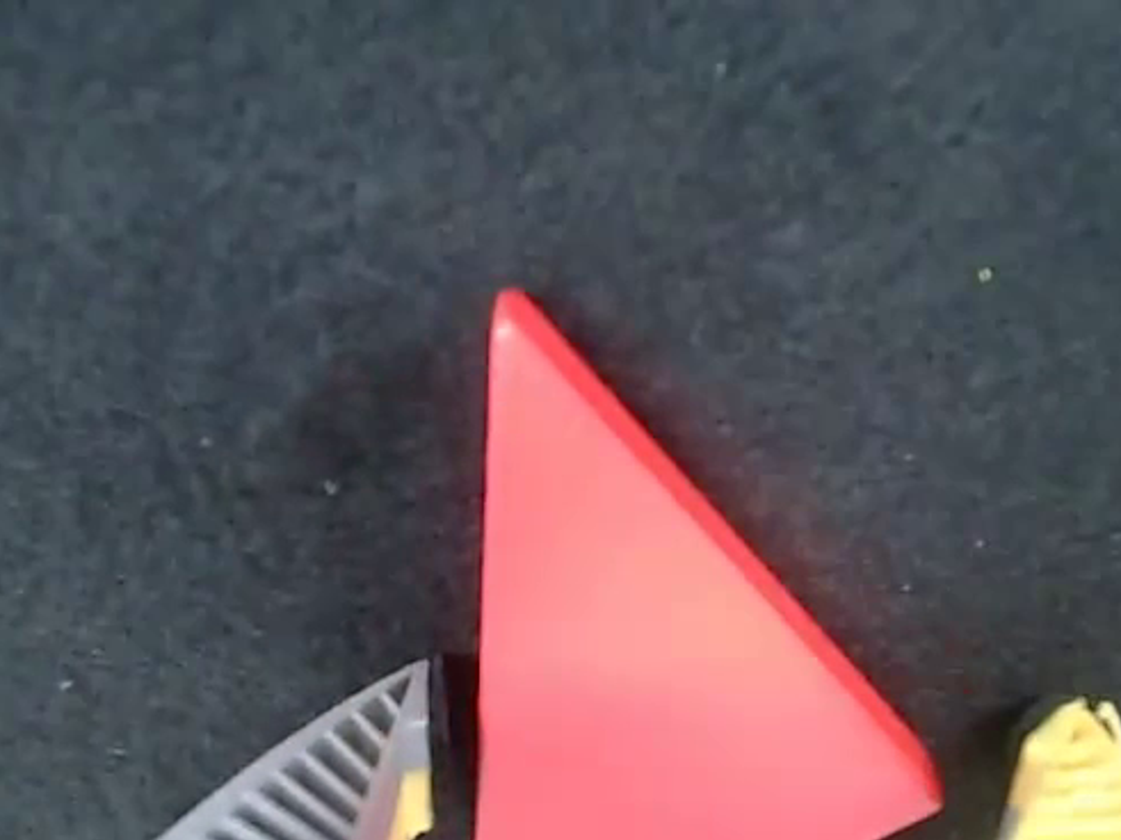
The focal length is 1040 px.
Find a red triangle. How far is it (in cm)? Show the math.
Location: (686, 747)
Edge pixels: (482, 656), (854, 669)
Span in the image = sqrt((854 - 482)^2 + (669 - 656)^2) = 372 px
Real span: about 3.8 cm
Distance from the camera = focal length * real span / span in the image = 1040 * 3.8 / 372 = 10.6 cm
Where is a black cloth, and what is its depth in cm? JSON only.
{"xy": [907, 263], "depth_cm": 8.5}
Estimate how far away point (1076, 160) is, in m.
0.080
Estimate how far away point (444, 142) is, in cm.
8.5
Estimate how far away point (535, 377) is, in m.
0.093
